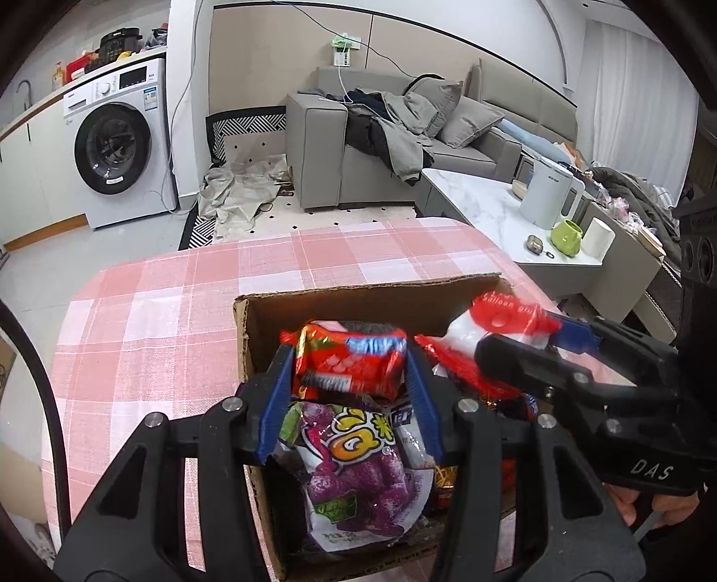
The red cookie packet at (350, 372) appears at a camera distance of 11.5 cm.
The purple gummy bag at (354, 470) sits 9.6 cm from the camera.
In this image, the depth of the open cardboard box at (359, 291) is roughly 17.8 cm.
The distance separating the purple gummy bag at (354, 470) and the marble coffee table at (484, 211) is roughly 86.6 cm.
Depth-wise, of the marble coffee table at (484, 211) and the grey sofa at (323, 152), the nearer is the marble coffee table.
